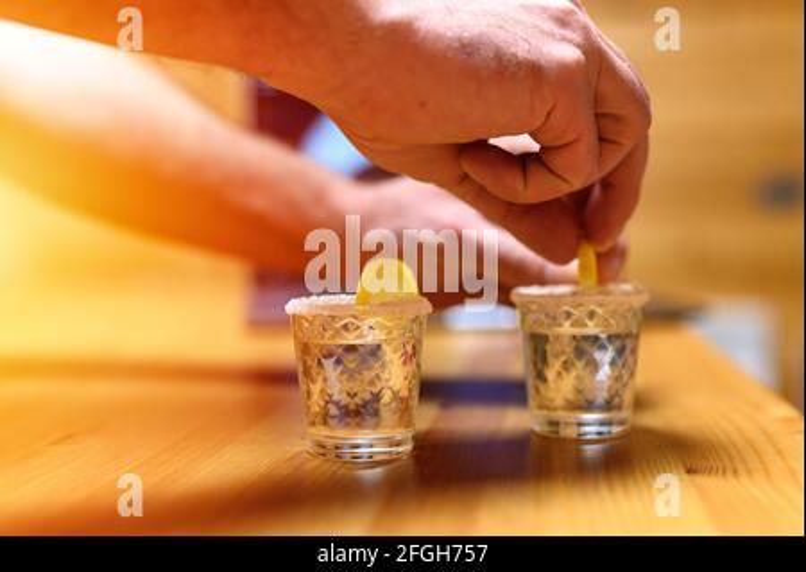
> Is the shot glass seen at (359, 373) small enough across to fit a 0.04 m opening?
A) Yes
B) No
B
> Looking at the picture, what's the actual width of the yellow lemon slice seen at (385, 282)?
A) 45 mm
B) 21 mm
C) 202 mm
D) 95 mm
B
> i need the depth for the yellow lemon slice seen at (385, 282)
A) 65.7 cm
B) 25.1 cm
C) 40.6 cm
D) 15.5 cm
A
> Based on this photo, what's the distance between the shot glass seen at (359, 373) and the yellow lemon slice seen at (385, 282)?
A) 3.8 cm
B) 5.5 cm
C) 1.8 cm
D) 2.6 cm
A
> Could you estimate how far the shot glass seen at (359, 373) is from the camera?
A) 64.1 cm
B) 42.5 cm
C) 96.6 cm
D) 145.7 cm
A
